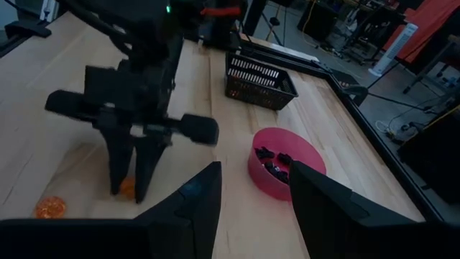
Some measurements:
the pink bowl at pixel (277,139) distance from fingertips ... 11 in
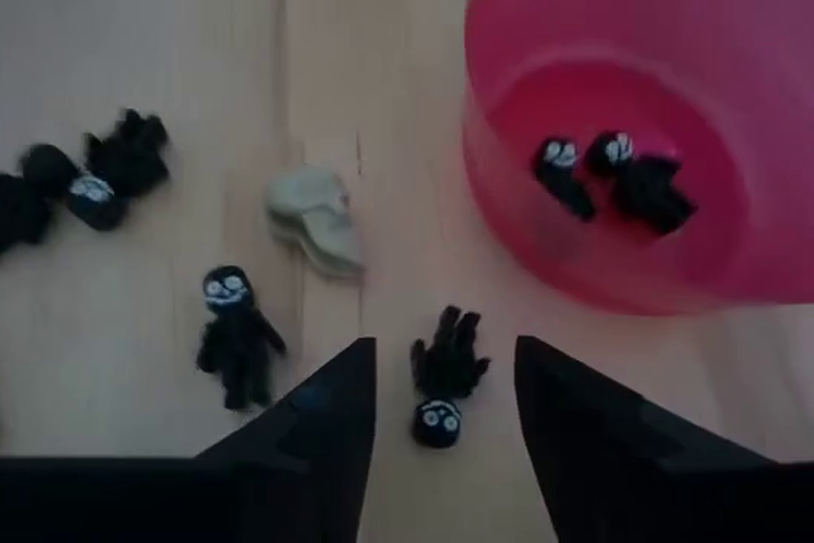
the pink bowl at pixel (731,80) distance from fingertips ... 5 in
